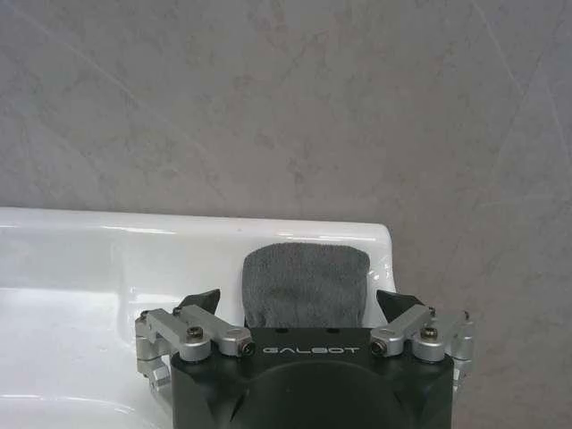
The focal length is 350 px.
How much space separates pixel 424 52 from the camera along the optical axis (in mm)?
207

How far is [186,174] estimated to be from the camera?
0.845 ft

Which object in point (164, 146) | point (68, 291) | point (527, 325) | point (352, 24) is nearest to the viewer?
point (352, 24)

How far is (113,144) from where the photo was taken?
242mm

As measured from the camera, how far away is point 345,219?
0.283 m

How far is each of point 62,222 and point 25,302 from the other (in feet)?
0.281

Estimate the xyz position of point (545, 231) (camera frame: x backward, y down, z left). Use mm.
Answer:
(-290, 13, -220)

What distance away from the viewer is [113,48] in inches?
8.09

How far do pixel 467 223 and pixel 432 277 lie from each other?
2.58 inches

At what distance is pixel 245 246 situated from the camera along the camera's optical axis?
0.280m

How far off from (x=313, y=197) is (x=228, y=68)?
110 mm

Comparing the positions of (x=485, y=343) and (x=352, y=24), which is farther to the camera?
(x=485, y=343)

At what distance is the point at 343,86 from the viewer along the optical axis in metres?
0.219

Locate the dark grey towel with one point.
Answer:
(306,284)

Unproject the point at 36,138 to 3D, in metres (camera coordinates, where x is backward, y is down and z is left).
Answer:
(-0.239, -0.054, 0.170)

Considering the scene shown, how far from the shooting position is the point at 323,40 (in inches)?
8.00

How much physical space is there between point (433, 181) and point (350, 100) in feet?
0.303

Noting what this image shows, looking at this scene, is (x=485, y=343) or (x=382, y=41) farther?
(x=485, y=343)
